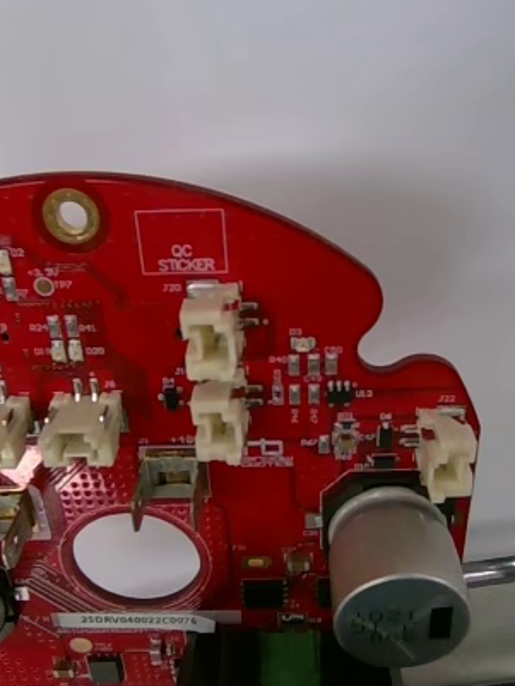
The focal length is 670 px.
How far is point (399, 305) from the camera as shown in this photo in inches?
5.13

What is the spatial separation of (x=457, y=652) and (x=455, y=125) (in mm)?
109

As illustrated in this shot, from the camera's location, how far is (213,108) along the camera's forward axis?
11.4cm

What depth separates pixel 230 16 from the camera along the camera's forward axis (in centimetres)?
10.7

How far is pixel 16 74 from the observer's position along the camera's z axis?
0.363 ft

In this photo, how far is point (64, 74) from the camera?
0.111 metres

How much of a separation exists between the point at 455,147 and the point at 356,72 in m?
0.022

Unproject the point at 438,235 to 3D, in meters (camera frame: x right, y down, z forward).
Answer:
(0.034, -0.020, 0.124)

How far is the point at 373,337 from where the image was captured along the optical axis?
13.3cm

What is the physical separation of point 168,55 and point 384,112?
3.7cm

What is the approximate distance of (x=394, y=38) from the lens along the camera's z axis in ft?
0.356

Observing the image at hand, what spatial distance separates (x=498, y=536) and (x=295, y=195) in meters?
0.096

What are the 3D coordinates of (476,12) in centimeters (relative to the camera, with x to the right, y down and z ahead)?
(3.6, -5.4, 10.7)

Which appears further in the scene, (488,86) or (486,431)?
(486,431)

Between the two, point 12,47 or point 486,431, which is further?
point 486,431

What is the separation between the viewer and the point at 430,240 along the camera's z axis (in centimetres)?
12.4
